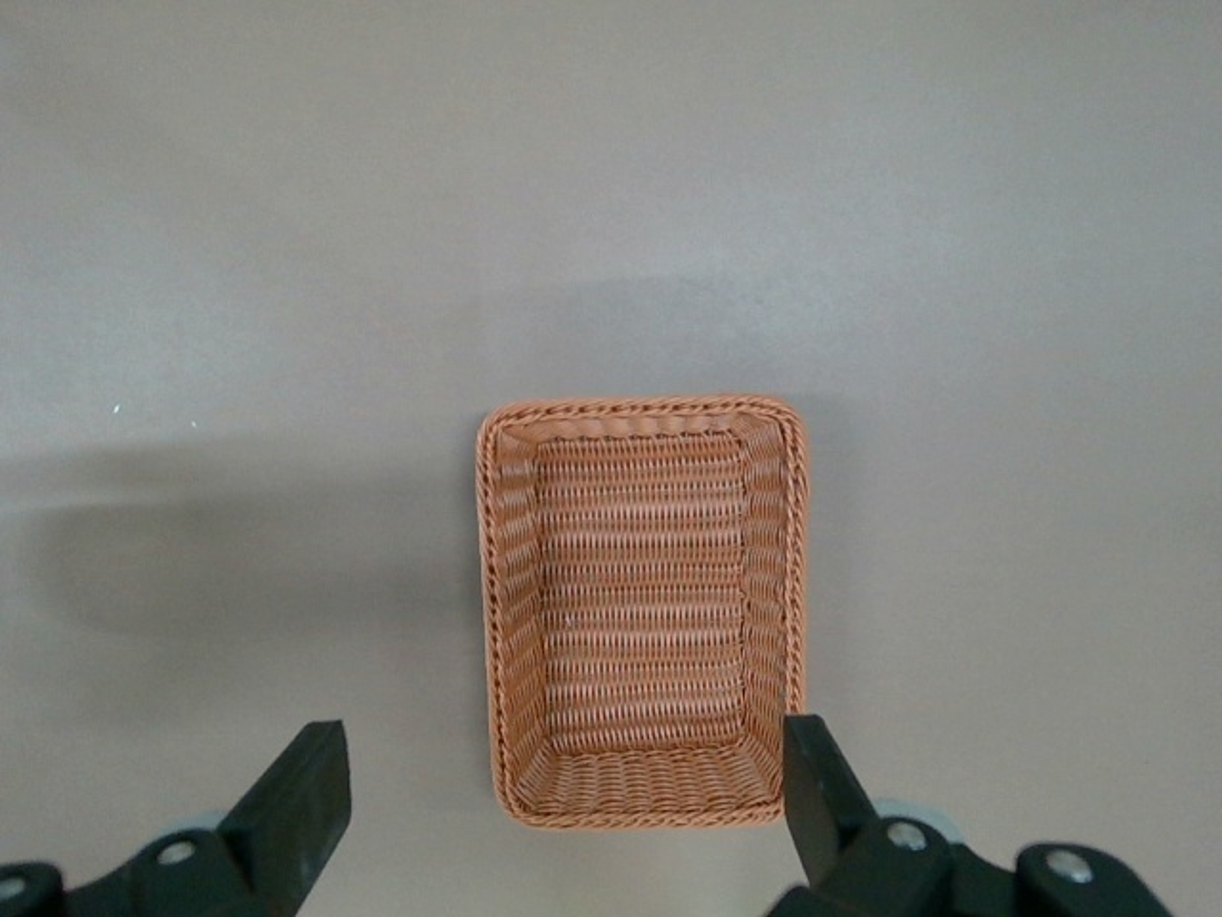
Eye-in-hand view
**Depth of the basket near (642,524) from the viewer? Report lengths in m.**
Around 0.600 metres.

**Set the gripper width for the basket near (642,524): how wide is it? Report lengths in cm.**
24.0 centimetres or so.

